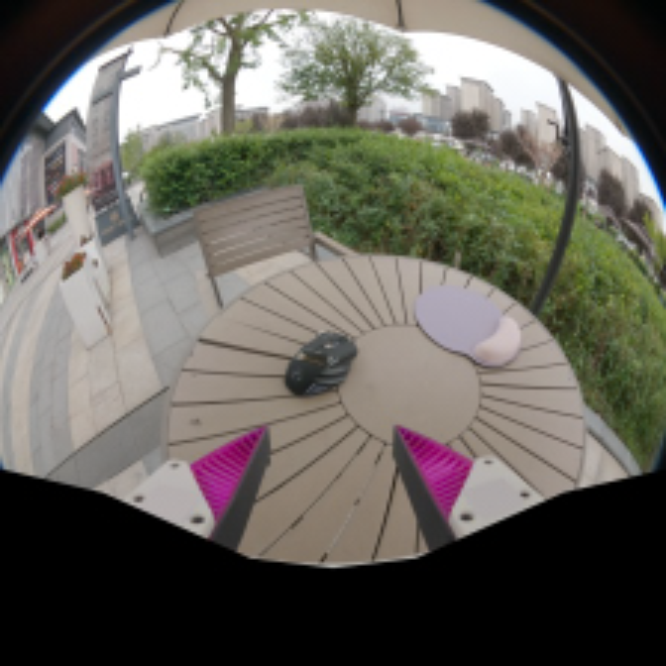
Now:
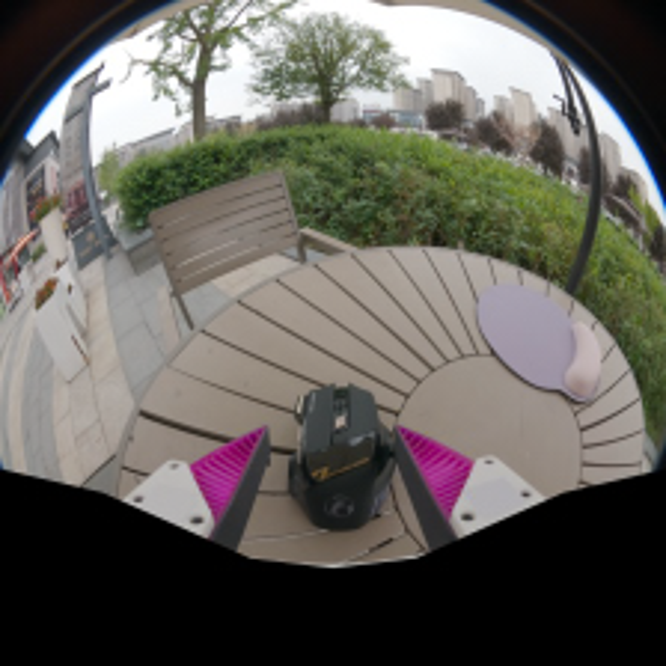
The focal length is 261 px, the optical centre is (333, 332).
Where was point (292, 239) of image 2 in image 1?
[307, 241]
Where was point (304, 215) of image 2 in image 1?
[321, 216]
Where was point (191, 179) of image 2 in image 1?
[218, 173]
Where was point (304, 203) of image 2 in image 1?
[322, 206]
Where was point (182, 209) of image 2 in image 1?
[220, 210]
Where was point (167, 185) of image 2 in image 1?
[196, 176]
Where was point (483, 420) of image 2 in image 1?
[398, 358]
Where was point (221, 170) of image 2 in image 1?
[248, 167]
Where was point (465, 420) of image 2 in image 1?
[386, 356]
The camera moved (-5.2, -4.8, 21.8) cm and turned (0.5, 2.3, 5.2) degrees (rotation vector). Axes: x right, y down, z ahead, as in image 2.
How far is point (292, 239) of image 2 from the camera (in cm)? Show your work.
Match in image 1: (307, 241)
Lens distortion: small
Without the rotation = (307, 241) rotated by (-0.5, -2.3, -5.2) degrees = (288, 246)
Disparity in y = 246 - 239 = 7 px, too small to triangulate
Estimated depth ≈ 87.5 cm
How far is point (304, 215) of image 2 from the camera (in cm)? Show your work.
Match in image 1: (321, 216)
Lens distortion: too large to triangulate
Estimated depth ≈ 213.0 cm
